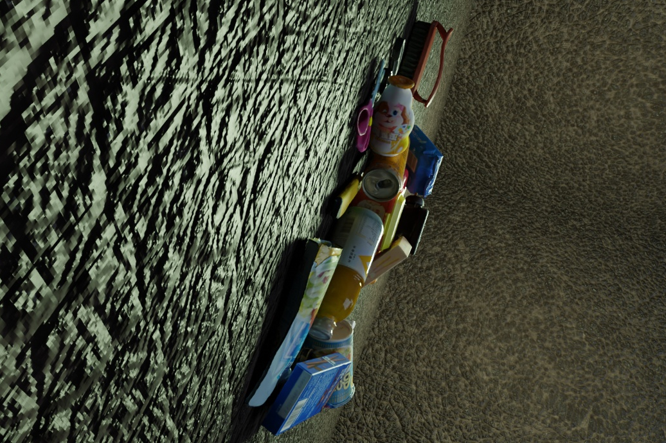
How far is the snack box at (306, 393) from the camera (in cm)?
75.7
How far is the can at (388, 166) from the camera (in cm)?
88.7
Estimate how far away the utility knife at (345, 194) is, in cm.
81.9
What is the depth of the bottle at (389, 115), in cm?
82.0
